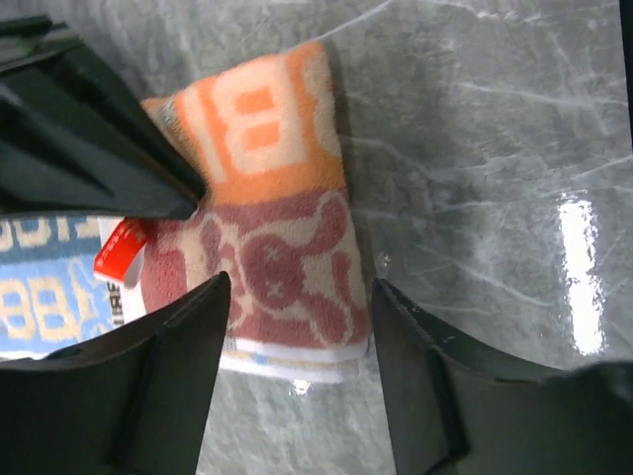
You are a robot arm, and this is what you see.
Which has the larger distance to the camera, point 167,311 or point 360,168?
Point 360,168
Which has the larger distance to the camera, point 136,416 or point 273,298?
Point 273,298
Which has the larger distance to the camera, point 307,224 or point 261,382?
Point 261,382
Kindly provide the distance between point 261,382 and point 307,224. A rough figure will do.
10 cm
Compute the depth of point 163,313 in camera coordinates. A rough figure will do.
10 cm
How far do you reckon point 360,168 is from point 136,416? A rough figure will do.
12 cm
How far are point 163,313 and point 273,298 from each other? A rough figure will do.
6 cm
